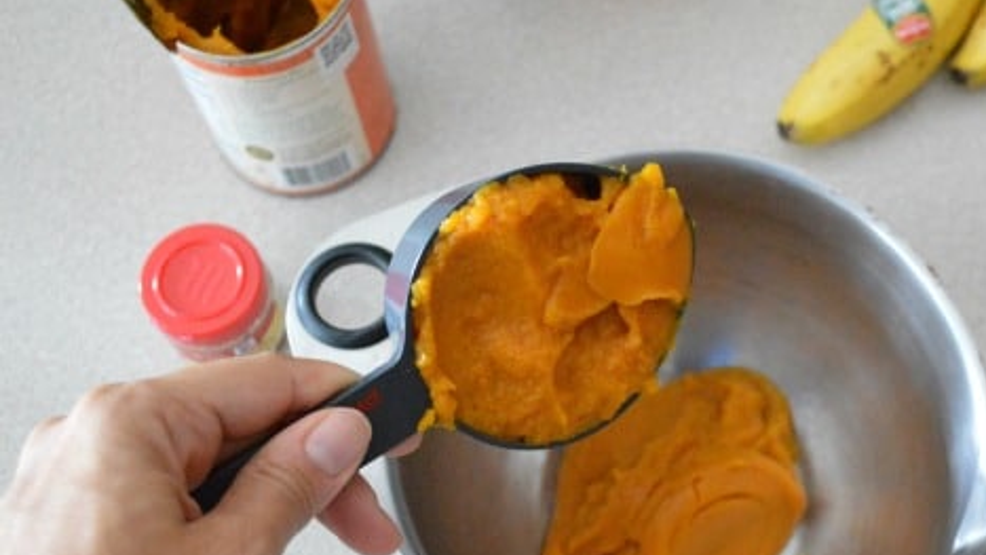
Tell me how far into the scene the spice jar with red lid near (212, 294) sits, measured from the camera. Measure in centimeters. 66.2 centimeters
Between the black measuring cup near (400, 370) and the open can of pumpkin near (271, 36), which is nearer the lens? The black measuring cup
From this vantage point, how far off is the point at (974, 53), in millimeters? 733 millimeters
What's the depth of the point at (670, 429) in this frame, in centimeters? 67.9 centimeters
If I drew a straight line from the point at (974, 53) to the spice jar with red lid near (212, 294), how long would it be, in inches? 12.2 inches
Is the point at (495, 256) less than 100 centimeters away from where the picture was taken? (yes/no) Yes
